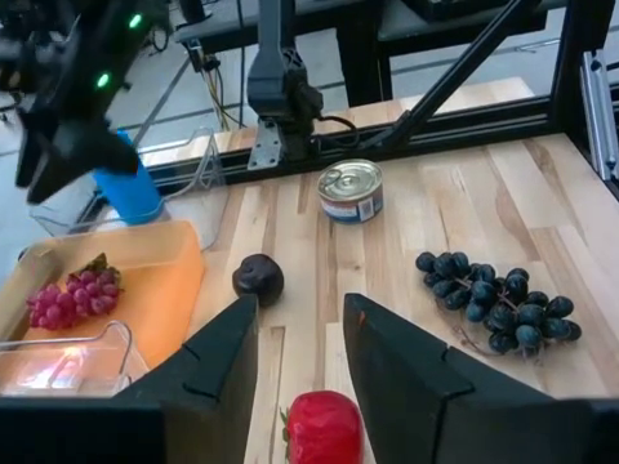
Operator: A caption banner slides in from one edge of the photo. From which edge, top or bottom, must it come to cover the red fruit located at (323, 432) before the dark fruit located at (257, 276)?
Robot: bottom
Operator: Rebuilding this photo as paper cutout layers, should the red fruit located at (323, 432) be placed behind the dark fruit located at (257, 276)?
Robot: no
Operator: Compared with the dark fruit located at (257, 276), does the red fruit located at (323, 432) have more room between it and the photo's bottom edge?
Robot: no
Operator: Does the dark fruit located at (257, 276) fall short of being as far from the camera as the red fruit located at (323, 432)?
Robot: no
